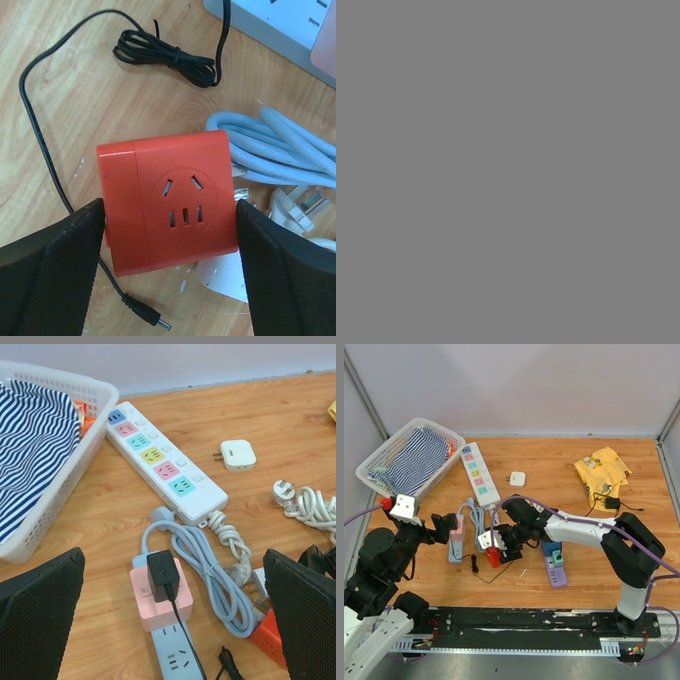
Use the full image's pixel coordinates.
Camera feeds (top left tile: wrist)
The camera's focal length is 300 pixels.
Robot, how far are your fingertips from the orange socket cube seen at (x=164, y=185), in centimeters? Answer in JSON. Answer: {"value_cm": 2.8}
